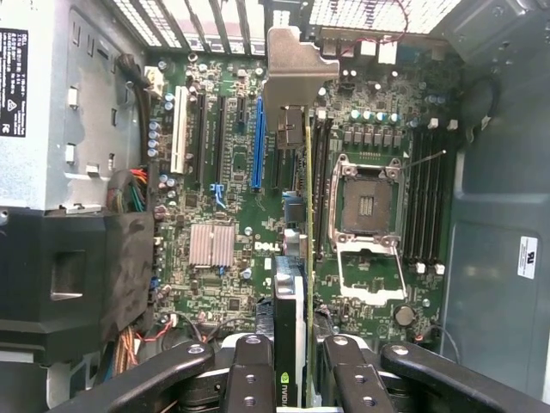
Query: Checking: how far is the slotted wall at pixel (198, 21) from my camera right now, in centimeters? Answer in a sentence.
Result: The slotted wall at pixel (198, 21) appears at a camera distance of 28.4cm.
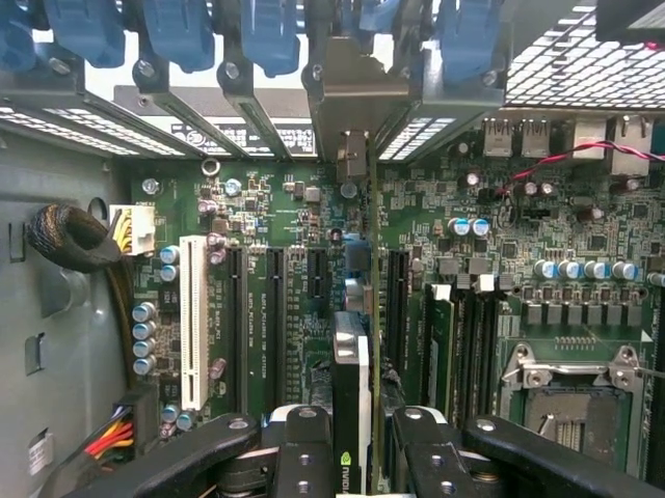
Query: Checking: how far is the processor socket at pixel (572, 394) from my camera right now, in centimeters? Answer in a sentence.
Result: The processor socket at pixel (572, 394) appears at a camera distance of 21.4cm.
